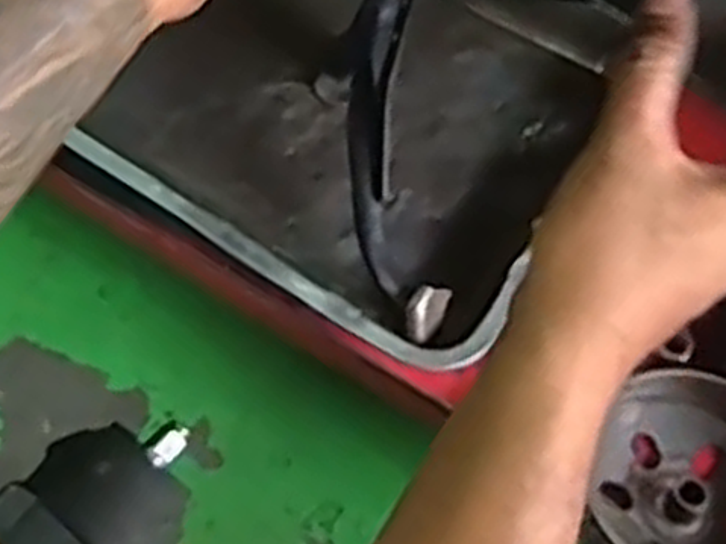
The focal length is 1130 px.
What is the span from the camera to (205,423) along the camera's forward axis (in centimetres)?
81.3

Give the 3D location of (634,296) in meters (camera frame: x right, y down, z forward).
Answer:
(0.089, 0.007, 0.383)

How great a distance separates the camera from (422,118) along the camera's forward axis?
2.458 ft

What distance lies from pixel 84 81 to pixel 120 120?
0.350m

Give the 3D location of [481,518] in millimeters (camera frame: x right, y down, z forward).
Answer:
(37, 79, 373)

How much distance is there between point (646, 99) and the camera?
1.268 feet

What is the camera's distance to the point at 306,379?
842 mm

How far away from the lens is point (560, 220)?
1.279 feet

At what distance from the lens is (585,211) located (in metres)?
0.386

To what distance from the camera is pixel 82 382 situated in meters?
0.827

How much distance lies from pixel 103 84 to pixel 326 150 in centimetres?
35.1

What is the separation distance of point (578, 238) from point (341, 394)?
0.470 meters

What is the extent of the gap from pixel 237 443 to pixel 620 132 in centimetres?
49.5

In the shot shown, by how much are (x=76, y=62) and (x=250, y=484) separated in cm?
48.1

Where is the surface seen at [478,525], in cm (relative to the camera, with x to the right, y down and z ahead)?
(3.6, 8.1, 37.3)

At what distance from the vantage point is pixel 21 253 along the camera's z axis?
85.8 centimetres

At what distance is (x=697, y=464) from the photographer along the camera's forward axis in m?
0.654
